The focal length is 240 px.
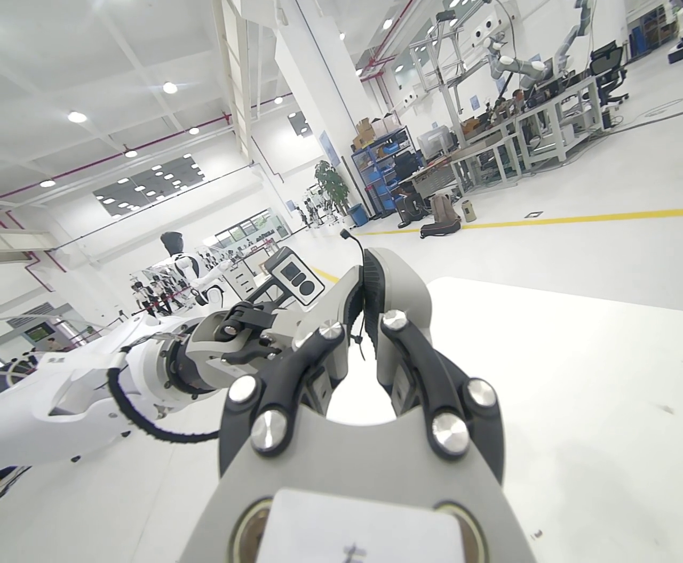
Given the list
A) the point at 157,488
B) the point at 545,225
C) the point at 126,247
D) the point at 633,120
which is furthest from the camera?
the point at 126,247

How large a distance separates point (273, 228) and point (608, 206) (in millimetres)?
6916

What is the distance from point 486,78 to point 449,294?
5.701 m

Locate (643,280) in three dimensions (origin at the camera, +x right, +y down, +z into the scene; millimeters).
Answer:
(1487, 88, 1253)

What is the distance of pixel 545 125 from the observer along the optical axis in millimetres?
3493

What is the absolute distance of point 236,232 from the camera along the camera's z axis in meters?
6.632

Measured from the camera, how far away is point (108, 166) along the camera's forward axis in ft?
19.341

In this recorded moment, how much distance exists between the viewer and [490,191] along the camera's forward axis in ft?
11.916

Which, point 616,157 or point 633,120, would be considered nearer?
point 616,157

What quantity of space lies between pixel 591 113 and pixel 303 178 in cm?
645.8

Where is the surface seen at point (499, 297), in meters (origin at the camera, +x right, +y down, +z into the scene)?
(0.323, 0.081, 0.556)

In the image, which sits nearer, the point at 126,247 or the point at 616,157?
the point at 616,157

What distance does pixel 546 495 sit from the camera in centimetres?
26.1

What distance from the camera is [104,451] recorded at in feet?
7.360

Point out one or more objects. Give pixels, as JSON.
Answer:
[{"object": "thin black plastic zip tie", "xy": [363, 326]}]

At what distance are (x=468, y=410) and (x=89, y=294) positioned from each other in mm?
8316

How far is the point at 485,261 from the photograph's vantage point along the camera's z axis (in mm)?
2073

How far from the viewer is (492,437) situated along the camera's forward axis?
0.061m
